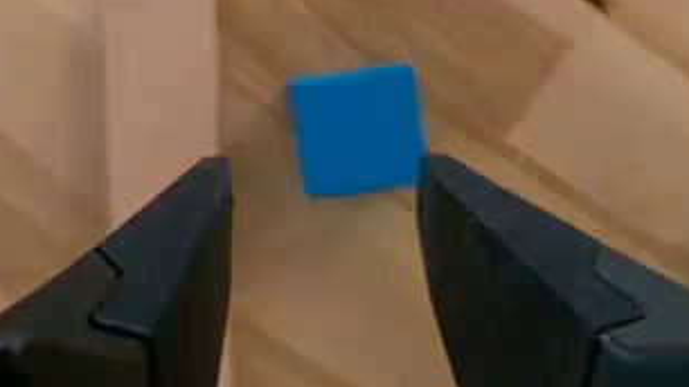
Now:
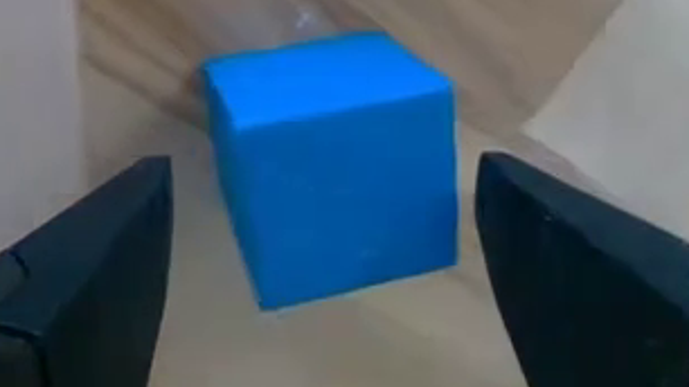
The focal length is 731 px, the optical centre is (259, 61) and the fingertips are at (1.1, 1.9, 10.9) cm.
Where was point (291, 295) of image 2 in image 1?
[326, 191]
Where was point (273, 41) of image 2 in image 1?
[329, 69]
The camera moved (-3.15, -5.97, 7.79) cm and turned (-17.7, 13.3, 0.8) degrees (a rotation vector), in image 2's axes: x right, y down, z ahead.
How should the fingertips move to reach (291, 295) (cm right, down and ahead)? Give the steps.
In image 1: (326, 191)
Lens distortion: small
With the camera's turn undone = (326, 191) rotated by (17.7, -13.3, -0.8) degrees = (154, -37)
Disparity in y = -37 − 295 = -332 px
Pixels from centre = -37 − 61 = -98 px
Depth = (focal length × move down − pixels from centre × move ahead) ÷ disparity = (731 × (-5.97) − (-98) × 7.79) ÷ (-332) = (-4364.07 − (-763.42)) ÷ (-332) = -3600.65 ÷ (-332) = 10.8 cm
Right of the camera = (x − centre x) × depth ÷ focal length = (291 − 259) × 10.8 ÷ 731 = 0.5 cm
Down from the camera = (y − centre y) × depth ÷ focal length = (295 − 61) × 10.8 ÷ 731 = 3.5 cm
Offset = (right, down, depth) − fingertips = (0.5, 3.5, 10.8) − (1.1, 1.9, 10.9) = (-0.6, 1.6, -0.1) cm
Is that point where the fingertips would close? maybe
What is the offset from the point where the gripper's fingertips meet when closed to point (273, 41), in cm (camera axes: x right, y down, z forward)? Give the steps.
In image 1: (329, 69)
Lens distortion: small
With the camera's turn undone = (329, 69) rotated by (17.7, -13.3, -0.8) degrees = (155, -165)
Disparity in y = -165 − 41 = -206 px
Pixels from centre = -165 − 61 = -226 px
Depth = (focal length × move down − pixels from centre × move ahead) ÷ disparity = (731 × (-5.97) − (-226) × 7.79) ÷ (-206) = (-4364.07 − (-1760.54)) ÷ (-206) = -2603.53 ÷ (-206) = 12.6 cm
Right of the camera = (x − centre x) × depth ÷ focal length = (273 − 259) × 12.6 ÷ 731 = 0.2 cm
Down from the camera = (y − centre y) × depth ÷ focal length = (41 − 61) × 12.6 ÷ 731 = -0.3 cm
Offset = (right, down, depth) − fingertips = (0.2, -0.3, 12.6) − (1.1, 1.9, 10.9) = (-0.9, -2.2, 1.7) cm
Is that point where the fingertips would close? no
